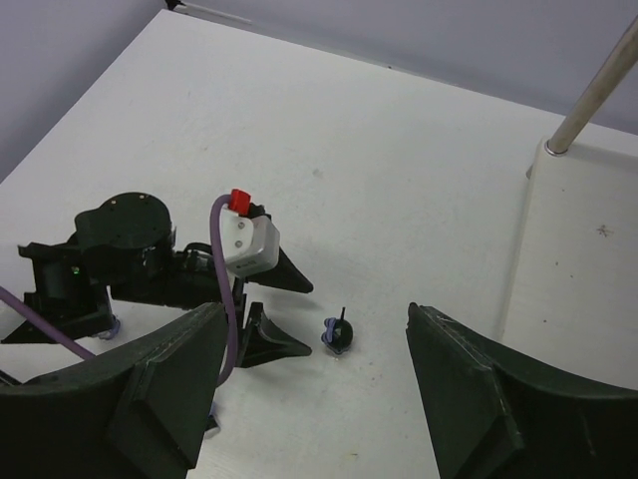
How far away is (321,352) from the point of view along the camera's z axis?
491 millimetres

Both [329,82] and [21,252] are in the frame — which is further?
[329,82]

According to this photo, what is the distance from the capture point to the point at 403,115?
654 millimetres

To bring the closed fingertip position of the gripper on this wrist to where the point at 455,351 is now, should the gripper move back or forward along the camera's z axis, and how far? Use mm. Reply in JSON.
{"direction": "back", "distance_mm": 55}

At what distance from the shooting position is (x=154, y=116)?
0.688 metres

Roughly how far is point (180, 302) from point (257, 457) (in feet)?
0.695

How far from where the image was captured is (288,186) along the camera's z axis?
1.985 feet

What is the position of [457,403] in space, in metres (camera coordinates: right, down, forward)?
(0.034, 0.040, 0.094)

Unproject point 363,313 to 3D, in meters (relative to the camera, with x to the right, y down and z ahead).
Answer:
(0.060, 0.098, 0.510)

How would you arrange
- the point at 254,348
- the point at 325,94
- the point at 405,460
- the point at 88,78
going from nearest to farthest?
the point at 254,348 < the point at 405,460 < the point at 325,94 < the point at 88,78

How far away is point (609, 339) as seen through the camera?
41.5 centimetres

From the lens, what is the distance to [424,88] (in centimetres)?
67.7

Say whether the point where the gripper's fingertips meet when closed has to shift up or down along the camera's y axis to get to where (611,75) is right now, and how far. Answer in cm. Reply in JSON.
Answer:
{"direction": "up", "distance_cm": 18.9}

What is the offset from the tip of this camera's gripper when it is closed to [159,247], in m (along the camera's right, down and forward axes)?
(-0.127, -0.011, 0.172)

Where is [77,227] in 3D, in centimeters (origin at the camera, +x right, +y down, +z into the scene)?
(-18.2, -0.9, 29.4)

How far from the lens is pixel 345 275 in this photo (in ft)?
1.754

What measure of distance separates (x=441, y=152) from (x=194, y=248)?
1.369 feet

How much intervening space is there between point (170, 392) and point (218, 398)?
421 mm

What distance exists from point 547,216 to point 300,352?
1.132 ft

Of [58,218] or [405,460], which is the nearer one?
[405,460]

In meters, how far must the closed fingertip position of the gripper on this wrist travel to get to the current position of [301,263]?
0.398

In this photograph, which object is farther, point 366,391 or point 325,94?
point 325,94

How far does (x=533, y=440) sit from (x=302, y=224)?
520mm

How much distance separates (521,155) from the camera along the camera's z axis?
1.979ft

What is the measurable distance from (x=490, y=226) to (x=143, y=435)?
0.554m

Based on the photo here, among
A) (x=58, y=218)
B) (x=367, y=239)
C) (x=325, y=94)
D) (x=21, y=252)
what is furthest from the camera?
(x=325, y=94)

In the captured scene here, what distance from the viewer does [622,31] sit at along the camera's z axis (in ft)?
1.718
